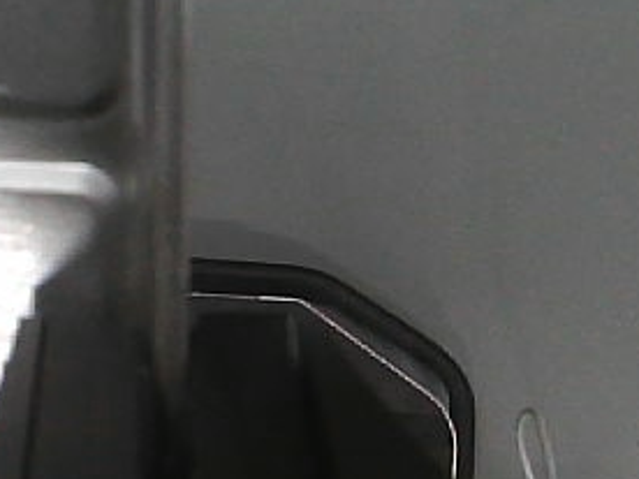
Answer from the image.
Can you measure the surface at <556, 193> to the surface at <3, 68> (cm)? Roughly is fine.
I'd say 92 centimetres.
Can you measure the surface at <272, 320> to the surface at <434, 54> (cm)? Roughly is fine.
I'd say 88 centimetres.
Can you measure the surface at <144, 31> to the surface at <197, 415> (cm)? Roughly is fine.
I'd say 4 centimetres.
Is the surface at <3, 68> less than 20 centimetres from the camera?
yes
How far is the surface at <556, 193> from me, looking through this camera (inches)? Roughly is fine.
Roughly 40 inches.
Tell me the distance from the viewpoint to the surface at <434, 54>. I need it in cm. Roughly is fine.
96 centimetres or so.
